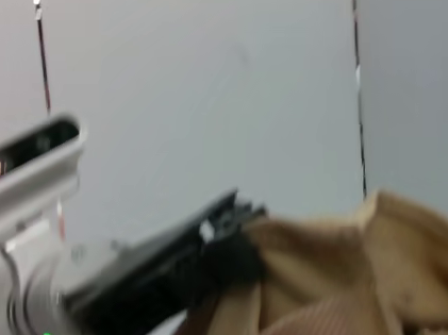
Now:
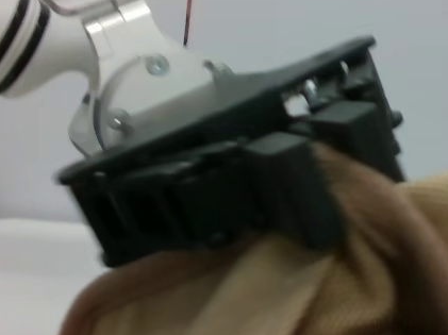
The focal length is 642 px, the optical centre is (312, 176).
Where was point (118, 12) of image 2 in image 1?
[27, 231]
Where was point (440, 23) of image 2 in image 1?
[291, 168]
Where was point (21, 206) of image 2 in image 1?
out of view
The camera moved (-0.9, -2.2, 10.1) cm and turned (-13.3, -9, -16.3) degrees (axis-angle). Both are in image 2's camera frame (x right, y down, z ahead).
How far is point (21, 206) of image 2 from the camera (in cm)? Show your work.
In image 1: out of view, so can't triangulate
Depth ~ 72.7 cm
